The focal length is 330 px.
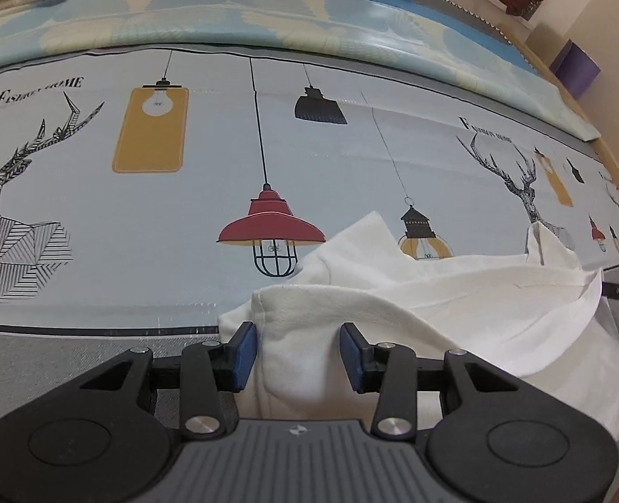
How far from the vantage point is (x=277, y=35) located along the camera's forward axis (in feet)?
1.207

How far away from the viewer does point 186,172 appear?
9.65 inches

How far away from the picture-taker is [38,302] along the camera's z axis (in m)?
0.163

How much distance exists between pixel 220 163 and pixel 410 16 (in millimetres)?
627

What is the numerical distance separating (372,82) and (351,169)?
18.5 cm

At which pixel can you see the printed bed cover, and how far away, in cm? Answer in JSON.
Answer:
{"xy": [178, 221], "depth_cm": 22.4}

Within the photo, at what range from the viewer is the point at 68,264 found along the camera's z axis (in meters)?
0.182

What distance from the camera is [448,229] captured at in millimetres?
305

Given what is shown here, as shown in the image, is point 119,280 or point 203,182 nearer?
point 119,280

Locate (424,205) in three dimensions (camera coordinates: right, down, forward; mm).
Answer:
(115, -46, 310)

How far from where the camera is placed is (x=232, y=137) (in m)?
0.277

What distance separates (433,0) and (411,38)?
1.976 ft

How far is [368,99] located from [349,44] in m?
0.119

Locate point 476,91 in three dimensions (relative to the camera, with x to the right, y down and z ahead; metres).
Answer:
(0.312, -0.299, 0.502)

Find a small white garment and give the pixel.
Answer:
[464,309]

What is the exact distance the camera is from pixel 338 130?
1.065 feet

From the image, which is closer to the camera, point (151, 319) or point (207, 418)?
point (207, 418)

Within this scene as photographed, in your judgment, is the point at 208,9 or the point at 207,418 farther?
the point at 208,9

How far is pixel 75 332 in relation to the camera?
0.166 m
